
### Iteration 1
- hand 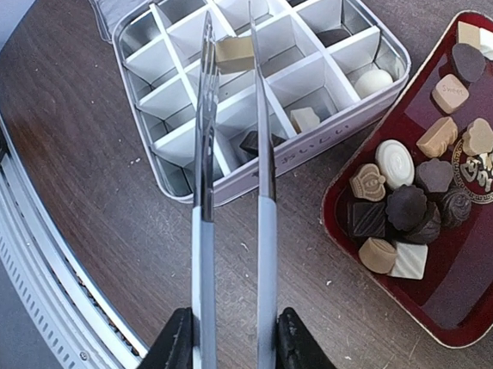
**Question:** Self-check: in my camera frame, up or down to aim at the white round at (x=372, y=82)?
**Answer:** Up

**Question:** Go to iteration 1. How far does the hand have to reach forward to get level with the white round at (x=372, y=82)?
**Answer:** 12.8cm


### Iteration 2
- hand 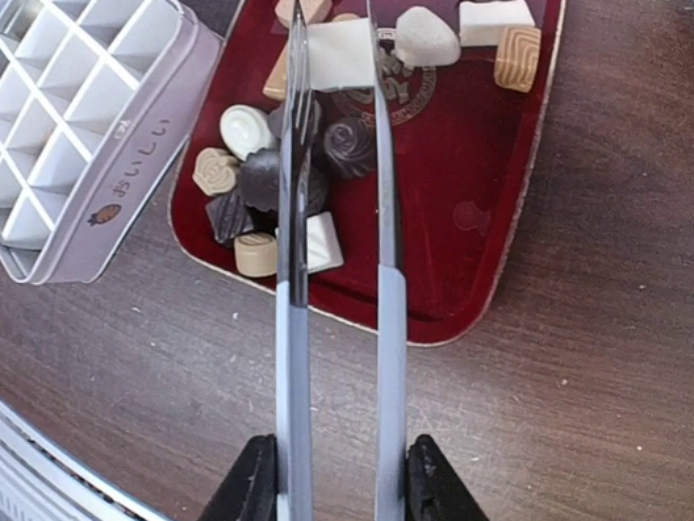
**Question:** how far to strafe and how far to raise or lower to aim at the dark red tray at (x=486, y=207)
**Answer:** 7.0cm right; 1.0cm up

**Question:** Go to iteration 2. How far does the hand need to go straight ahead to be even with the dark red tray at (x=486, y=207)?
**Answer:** 12.5cm

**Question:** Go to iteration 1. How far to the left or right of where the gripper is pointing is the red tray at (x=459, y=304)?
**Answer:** 16.8cm right

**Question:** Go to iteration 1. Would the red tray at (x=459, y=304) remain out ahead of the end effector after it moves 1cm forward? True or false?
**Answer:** True

